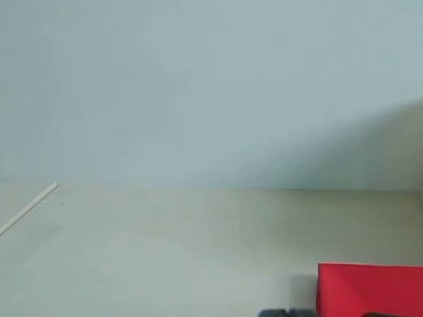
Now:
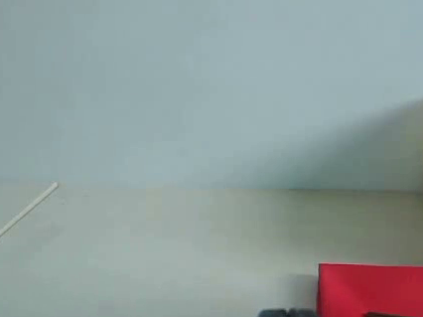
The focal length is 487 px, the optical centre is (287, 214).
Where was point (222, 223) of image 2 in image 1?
[221, 223]
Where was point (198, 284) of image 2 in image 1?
[197, 285]
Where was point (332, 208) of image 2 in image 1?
[330, 208]
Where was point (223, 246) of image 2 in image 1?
[222, 247]
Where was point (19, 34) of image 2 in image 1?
[17, 33]
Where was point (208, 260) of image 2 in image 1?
[207, 261]
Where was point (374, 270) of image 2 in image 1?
[373, 271]
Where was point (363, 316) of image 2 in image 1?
[363, 316]
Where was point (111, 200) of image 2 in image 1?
[109, 200]
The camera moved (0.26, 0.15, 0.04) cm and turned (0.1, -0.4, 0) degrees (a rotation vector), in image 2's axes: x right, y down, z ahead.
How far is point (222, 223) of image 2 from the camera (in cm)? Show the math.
In image 1: (221, 223)
Lens distortion: small
With the camera's turn undone = (221, 223) rotated by (-0.1, 0.4, 0) degrees = (224, 224)
Parallax in x = 224 - 222 = 2 px, too small to triangulate
Estimated depth ≈ 61.2 cm
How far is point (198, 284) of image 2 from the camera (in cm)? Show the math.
In image 1: (197, 285)
Lens distortion: small
With the camera's turn undone = (197, 285) rotated by (-0.1, 0.4, 0) degrees = (200, 286)
Parallax in x = 200 - 198 = 2 px, too small to triangulate
Estimated depth ≈ 49.1 cm
